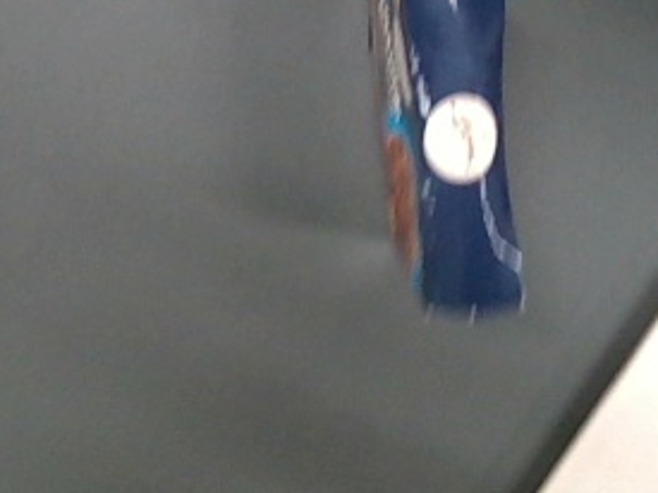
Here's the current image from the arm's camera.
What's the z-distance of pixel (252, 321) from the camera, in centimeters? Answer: 46.6 centimeters
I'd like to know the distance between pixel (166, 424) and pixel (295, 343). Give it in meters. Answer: 0.080 meters
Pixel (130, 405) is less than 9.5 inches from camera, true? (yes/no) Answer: no
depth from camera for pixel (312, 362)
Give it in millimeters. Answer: 474 millimeters
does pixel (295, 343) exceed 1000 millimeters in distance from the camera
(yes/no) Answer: no
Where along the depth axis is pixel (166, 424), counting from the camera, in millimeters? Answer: 479 millimeters
